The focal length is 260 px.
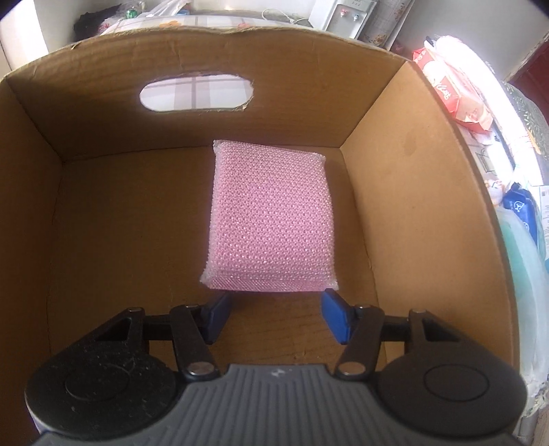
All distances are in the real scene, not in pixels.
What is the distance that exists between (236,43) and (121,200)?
0.467ft

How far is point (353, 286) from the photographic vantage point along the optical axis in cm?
19.1

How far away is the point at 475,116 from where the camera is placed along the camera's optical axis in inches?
12.09

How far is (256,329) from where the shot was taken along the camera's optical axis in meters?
0.170

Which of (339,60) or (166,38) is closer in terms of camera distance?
(166,38)

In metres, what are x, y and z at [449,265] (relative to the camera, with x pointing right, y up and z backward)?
(0.101, -0.018, -0.125)

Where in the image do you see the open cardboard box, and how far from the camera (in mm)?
(412, 172), 151 mm

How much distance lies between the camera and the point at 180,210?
185mm

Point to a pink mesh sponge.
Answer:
(271, 220)

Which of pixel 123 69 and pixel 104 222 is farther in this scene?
pixel 104 222

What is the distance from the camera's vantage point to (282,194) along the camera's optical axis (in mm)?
157

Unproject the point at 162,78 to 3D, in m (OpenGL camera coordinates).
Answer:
(-0.074, 0.100, -0.130)

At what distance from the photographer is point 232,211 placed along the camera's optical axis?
5.75 inches

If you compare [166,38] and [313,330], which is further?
[313,330]

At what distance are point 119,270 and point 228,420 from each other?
0.516 ft

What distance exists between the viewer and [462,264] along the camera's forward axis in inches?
4.57

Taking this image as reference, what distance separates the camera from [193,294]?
0.553 ft

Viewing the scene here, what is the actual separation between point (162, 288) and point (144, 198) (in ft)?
0.233

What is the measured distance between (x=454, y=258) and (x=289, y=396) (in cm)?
12.4
